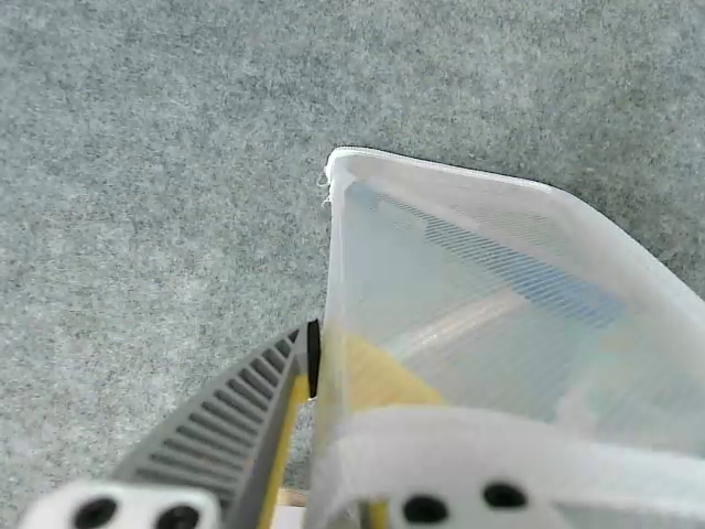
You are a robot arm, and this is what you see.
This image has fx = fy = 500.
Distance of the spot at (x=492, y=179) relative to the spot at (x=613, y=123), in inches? 2.8 in
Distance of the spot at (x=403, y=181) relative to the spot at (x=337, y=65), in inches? 2.5 in
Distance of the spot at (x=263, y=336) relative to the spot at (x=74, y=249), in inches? 3.9 in
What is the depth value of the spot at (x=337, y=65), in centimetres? 23.7 cm
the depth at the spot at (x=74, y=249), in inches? 9.4 in
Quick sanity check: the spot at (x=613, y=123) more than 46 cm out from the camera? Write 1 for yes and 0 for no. 0
